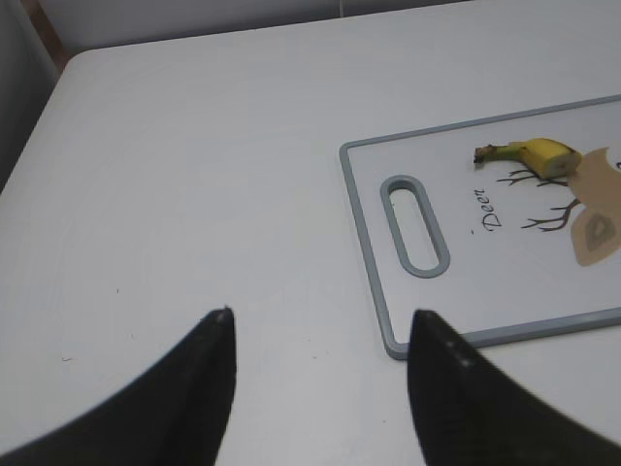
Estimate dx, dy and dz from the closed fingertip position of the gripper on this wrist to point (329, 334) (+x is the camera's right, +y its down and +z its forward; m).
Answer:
(0.010, 0.055, 0.238)

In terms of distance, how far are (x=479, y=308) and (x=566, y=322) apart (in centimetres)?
5.8

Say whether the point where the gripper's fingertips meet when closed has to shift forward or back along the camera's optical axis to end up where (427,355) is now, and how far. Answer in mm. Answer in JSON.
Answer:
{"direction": "back", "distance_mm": 18}

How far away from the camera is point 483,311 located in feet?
1.159

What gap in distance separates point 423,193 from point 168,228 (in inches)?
9.37

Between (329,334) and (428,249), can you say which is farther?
(428,249)

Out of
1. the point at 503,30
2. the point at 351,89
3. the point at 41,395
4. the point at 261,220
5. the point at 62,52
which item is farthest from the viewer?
the point at 62,52

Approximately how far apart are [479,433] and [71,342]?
0.382 m

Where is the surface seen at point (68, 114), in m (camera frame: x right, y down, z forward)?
(-0.301, -0.128, 0.591)

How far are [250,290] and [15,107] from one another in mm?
438

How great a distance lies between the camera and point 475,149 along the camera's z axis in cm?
43.8

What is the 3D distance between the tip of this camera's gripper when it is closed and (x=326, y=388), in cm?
22.9

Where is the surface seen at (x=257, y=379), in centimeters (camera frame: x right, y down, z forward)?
(-4.0, 11.5, 34.3)

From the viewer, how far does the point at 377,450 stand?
30.3 cm

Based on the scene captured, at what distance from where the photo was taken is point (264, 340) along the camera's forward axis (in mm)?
361

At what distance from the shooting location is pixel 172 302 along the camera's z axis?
39.4 cm

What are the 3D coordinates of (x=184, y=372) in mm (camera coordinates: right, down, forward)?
(-23, 28, 87)

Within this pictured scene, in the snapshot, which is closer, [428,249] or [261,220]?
[428,249]

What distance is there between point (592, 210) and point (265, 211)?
0.919 feet

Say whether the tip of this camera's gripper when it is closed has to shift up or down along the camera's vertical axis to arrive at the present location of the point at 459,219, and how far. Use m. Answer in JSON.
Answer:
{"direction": "up", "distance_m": 0.031}

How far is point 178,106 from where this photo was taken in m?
0.574

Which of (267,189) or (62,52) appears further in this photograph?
(62,52)

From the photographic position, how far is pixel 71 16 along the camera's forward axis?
66.1 cm

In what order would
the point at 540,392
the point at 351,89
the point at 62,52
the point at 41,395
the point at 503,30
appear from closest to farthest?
the point at 540,392 < the point at 41,395 < the point at 351,89 < the point at 503,30 < the point at 62,52

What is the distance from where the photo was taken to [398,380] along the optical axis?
33.1cm

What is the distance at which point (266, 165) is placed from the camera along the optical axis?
0.487m

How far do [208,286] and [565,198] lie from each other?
12.26 inches
